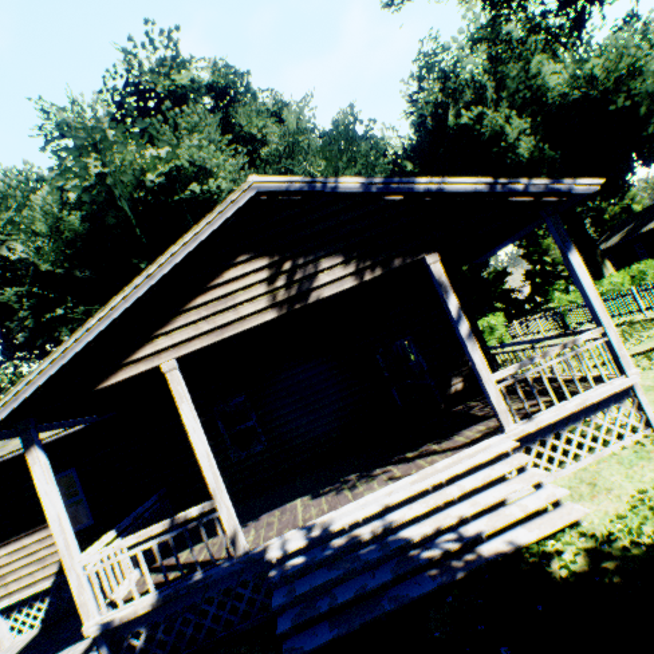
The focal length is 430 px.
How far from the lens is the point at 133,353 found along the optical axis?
23.5ft

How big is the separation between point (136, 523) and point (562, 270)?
58904 millimetres

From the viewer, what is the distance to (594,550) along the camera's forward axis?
5.29m

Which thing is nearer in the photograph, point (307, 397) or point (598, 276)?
point (307, 397)

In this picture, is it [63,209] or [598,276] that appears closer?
[63,209]

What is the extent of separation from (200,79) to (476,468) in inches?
1188

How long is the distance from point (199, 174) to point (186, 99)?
11.7 metres

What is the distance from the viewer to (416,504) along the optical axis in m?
6.88

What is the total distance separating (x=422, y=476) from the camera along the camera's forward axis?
7.20 metres

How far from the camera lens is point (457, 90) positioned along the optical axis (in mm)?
34874

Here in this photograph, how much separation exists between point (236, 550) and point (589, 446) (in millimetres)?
6751

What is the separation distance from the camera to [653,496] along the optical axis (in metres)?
5.93

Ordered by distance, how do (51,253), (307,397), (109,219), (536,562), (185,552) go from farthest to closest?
(109,219), (51,253), (307,397), (185,552), (536,562)

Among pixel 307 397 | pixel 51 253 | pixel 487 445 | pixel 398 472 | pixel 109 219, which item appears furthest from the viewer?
pixel 109 219

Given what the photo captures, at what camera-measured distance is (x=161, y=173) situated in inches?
763

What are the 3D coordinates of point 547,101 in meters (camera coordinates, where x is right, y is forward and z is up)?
(16.97, 33.62, 17.47)

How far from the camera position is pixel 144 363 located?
7.17 meters

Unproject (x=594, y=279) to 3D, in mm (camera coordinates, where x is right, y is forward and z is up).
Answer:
(24619, 40235, 4411)

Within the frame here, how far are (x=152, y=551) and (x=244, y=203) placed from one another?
25.8 ft

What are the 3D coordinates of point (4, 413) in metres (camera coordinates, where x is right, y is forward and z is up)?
(-4.91, 6.40, -1.31)

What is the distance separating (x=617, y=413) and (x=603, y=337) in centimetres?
176

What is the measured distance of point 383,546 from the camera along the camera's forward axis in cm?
639

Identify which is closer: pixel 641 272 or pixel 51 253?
pixel 51 253
